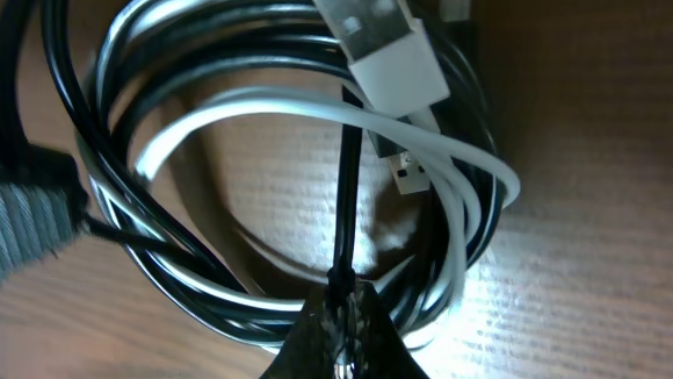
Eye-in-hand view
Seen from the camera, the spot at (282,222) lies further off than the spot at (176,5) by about 2cm.
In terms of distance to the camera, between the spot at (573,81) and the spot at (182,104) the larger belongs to the spot at (182,104).
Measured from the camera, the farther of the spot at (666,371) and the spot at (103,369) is the spot at (103,369).
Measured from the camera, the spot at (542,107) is 9cm away.
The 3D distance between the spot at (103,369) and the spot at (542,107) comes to 23cm.
